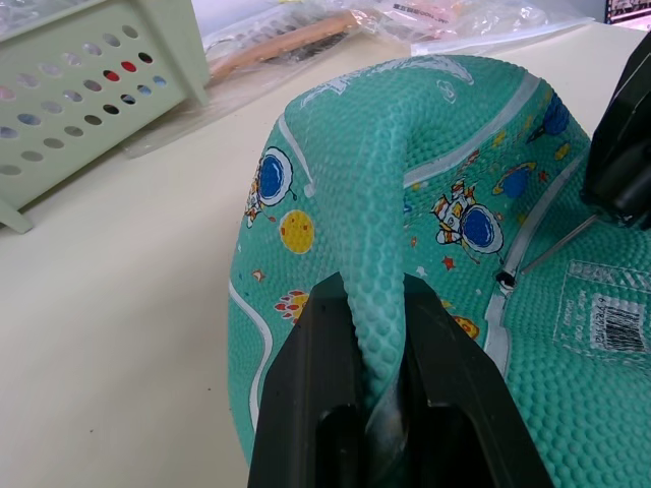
point 348,187 z-depth = 0.07 m.
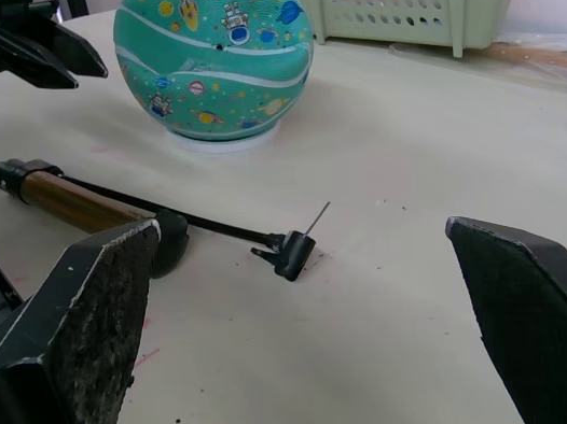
point 189,70 z-depth = 0.34 m.
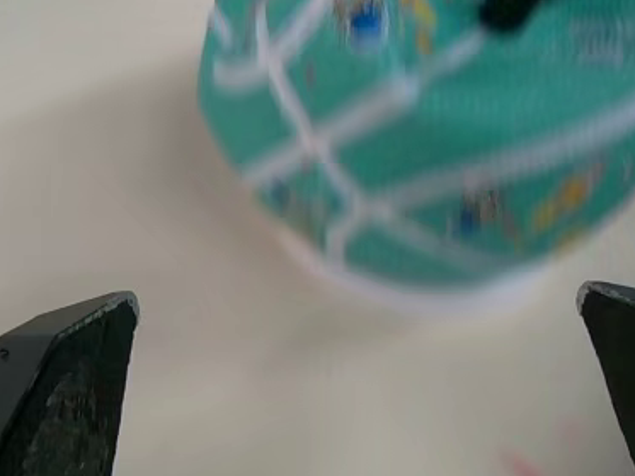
point 514,243 z-depth = 0.18 m.
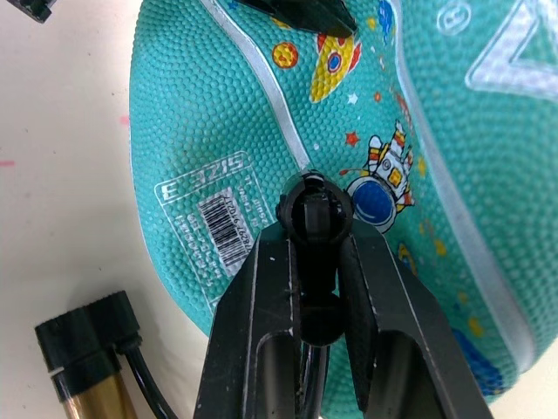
point 417,15 z-depth = 0.07 m.
